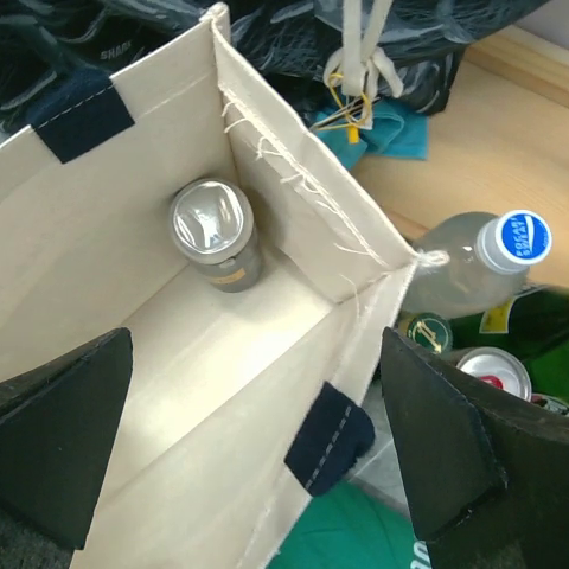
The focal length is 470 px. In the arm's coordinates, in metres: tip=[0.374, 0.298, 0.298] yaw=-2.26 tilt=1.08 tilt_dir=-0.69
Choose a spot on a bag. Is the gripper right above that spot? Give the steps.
Bag: at (45, 251)
Going straight down, the gripper lands at: (263, 365)
Error right in the picture ~ -0.120 m
Error up in the picture ~ 0.056 m
Picture right, in the arm's axes = (cos(yaw), sin(yaw)) = (cos(-2.26), sin(-2.26)) = (-0.636, -0.772)
Picture up, in the arm's axes = (-sin(yaw), cos(yaw)) = (0.772, -0.636)
Move = error right * picture right + error up * picture up = -0.120 * (-0.636, -0.772) + 0.056 * (0.772, -0.636) = (0.120, 0.057) m
New position = tip + move = (0.374, 0.298) + (0.120, 0.057) = (0.494, 0.355) m
Distance to move = sqrt(0.120**2 + 0.057**2) = 0.133 m
Lined up (within 0.02 m)? 0.133 >= 0.02, so no
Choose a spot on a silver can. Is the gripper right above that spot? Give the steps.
Silver can: at (215, 234)
Going straight down, the gripper lands at: (263, 365)
Error right in the picture ~ -0.030 m
Error up in the picture ~ 0.077 m
Picture right, in the arm's axes = (cos(yaw), sin(yaw)) = (cos(-2.26), sin(-2.26)) = (-0.636, -0.772)
Picture up, in the arm's axes = (-sin(yaw), cos(yaw)) = (0.772, -0.636)
Move = error right * picture right + error up * picture up = -0.030 * (-0.636, -0.772) + 0.077 * (0.772, -0.636) = (0.079, -0.026) m
New position = tip + move = (0.374, 0.298) + (0.079, -0.026) = (0.453, 0.272) m
Distance to move = sqrt(0.079**2 + (-0.026)**2) = 0.083 m
Lined up (within 0.02 m)? 0.083 >= 0.02, so no
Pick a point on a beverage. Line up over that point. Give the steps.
Beverage: at (486, 251)
Going straight down, the gripper lands at: (263, 365)
Error right in the picture ~ 0.122 m
Error up in the picture ~ 0.055 m
Picture right, in the arm's axes = (cos(yaw), sin(yaw)) = (cos(-2.26), sin(-2.26)) = (-0.636, -0.772)
Picture up, in the arm's axes = (-sin(yaw), cos(yaw)) = (0.772, -0.636)
Move = error right * picture right + error up * picture up = 0.122 * (-0.636, -0.772) + 0.055 * (0.772, -0.636) = (-0.035, -0.129) m
New position = tip + move = (0.374, 0.298) + (-0.035, -0.129) = (0.339, 0.169) m
Distance to move = sqrt((-0.035)**2 + (-0.129)**2) = 0.134 m
Lined up already (within 0.02 m)? 0.134 >= 0.02, so no
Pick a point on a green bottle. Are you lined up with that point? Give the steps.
Green bottle: at (541, 317)
Going straight down, the gripper lands at: (263, 365)
Error right in the picture ~ 0.179 m
Error up in the picture ~ 0.027 m
Picture right, in the arm's axes = (cos(yaw), sin(yaw)) = (cos(-2.26), sin(-2.26)) = (-0.636, -0.772)
Picture up, in the arm's axes = (-sin(yaw), cos(yaw)) = (0.772, -0.636)
Move = error right * picture right + error up * picture up = 0.179 * (-0.636, -0.772) + 0.027 * (0.772, -0.636) = (-0.093, -0.155) m
New position = tip + move = (0.374, 0.298) + (-0.093, -0.155) = (0.281, 0.143) m
Distance to move = sqrt((-0.093)**2 + (-0.155)**2) = 0.181 m
Lined up (within 0.02 m)? 0.181 >= 0.02, so no
